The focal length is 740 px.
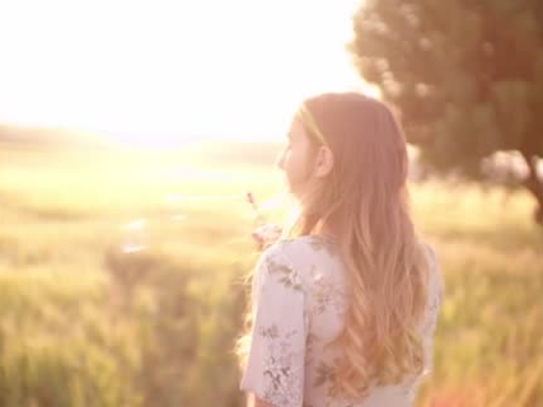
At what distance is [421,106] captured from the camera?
1603cm

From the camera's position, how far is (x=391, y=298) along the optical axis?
2.21 meters

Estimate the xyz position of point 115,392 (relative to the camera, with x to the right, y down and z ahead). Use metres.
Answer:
(-1.03, 1.24, 4.80)

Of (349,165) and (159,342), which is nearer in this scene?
(349,165)

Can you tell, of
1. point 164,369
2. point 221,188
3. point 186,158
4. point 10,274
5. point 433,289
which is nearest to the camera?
point 433,289

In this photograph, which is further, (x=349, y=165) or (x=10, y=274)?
(x=10, y=274)

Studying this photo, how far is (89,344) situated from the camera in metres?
5.53

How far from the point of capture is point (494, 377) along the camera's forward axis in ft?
16.4

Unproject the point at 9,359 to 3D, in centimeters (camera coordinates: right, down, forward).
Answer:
(-181, 108, 503)

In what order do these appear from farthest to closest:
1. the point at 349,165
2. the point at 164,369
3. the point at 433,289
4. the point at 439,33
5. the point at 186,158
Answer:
the point at 186,158 > the point at 439,33 > the point at 164,369 > the point at 433,289 > the point at 349,165

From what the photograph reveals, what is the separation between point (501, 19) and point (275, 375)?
44.2 ft

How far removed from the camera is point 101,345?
5.75m

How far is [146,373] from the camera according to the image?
18.6 ft

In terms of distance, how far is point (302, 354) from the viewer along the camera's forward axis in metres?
2.11

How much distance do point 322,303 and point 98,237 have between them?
10.4 metres

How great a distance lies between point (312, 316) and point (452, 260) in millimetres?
8331

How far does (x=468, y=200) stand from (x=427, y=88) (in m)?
16.9

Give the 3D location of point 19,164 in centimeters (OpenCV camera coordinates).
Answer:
(-1757, -271, 5083)

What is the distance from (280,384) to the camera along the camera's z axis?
2.13 metres

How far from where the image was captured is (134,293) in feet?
26.7

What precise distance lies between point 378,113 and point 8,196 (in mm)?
20774

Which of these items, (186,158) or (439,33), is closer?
(439,33)

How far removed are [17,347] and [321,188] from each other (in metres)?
3.75
